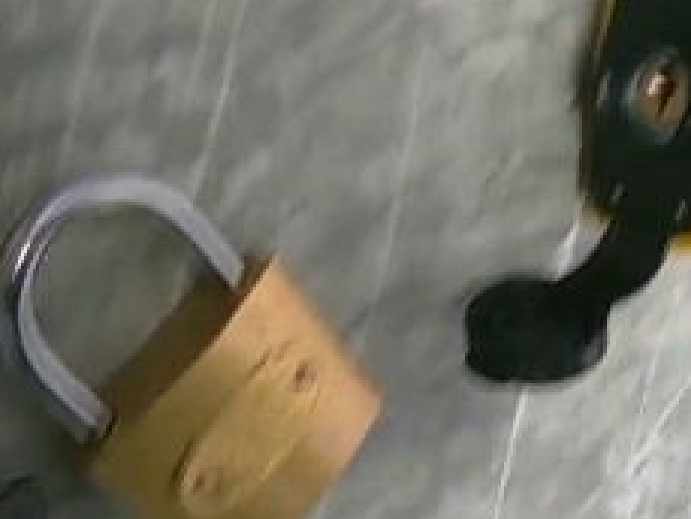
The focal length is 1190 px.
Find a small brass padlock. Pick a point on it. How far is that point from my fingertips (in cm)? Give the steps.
Where the fingertips would meet: at (362, 513), depth ≈ 14.9 cm
Small brass padlock: at (242, 408), depth ≈ 15.6 cm
Ahead = object depth - fingertip depth = 15.6 - 14.9 = 0.7 cm
Right of the fingertips ≈ -1.6 cm
Down from the fingertips ≈ -1.3 cm
Straight-line distance = √(ahead² + right² + down²) = √(0.7² + (-1.6)² + (-1.3)²) = 2.2 cm
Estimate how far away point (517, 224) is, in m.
0.198
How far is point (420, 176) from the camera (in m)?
0.182
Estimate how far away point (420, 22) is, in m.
0.175
